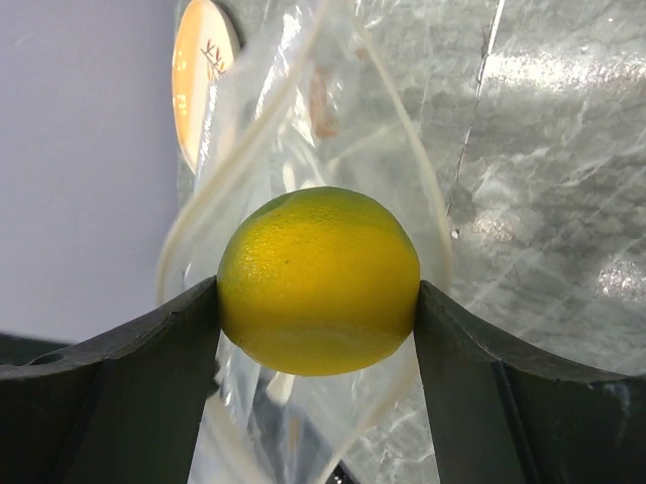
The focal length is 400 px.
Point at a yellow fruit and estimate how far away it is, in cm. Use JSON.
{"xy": [319, 269], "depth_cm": 11.9}
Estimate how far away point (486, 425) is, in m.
0.077
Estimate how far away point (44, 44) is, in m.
0.501
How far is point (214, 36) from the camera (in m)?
0.433
